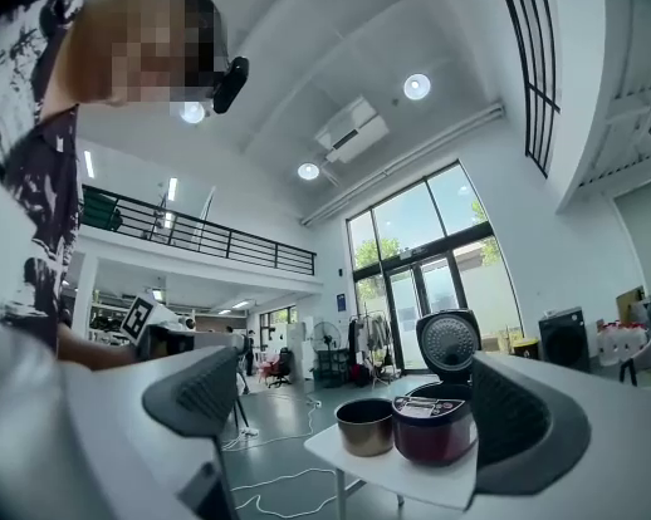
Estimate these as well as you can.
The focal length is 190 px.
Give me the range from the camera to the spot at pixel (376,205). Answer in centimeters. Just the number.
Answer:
515.1
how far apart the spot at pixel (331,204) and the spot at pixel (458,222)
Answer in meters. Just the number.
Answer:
3.403
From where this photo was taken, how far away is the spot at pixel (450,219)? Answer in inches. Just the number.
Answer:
138.7
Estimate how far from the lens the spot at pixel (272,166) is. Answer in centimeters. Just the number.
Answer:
540.1
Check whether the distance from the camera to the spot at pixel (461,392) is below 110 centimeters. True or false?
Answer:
true
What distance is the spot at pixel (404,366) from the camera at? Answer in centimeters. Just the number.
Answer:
362.8
